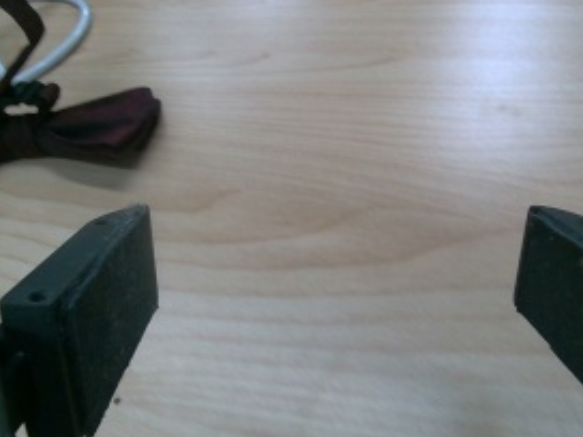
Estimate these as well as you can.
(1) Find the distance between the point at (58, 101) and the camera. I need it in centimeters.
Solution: 24.3 cm
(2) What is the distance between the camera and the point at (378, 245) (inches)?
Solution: 6.2 in
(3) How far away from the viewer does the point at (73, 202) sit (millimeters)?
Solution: 194 mm
